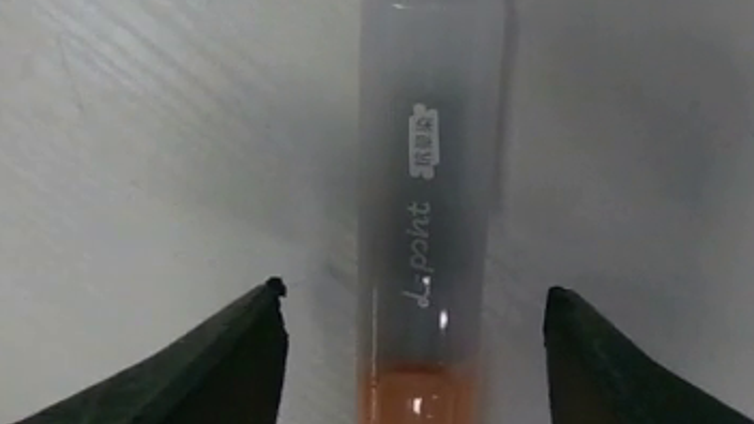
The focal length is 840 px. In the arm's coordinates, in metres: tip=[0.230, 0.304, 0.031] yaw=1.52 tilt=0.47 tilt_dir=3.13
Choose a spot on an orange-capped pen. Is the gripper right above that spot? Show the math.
Orange-capped pen: pixel (427, 253)
Where the gripper would land: (415, 285)
Error right in the image ≈ 0.003 m
Error up in the image ≈ 0.006 m
Image right, in the arm's axes = (cos(yaw), sin(yaw)) = (cos(1.52), sin(1.52)) = (0.051, 0.999)
Image up, in the arm's axes = (-sin(yaw), cos(yaw)) = (-0.999, 0.051)
Move = error right × image right + error up × image up = 0.003 × (0.051, 0.999) + 0.006 × (-0.999, 0.051) = (-0.006, 0.003) m
New position = tip + move = (0.230, 0.304) + (-0.006, 0.003) = (0.224, 0.307) m
Length of the move = √((-0.006)² + 0.003²) = 0.007 m
Lined up (within 0.02 m)? 0.007 < 0.02, so yes
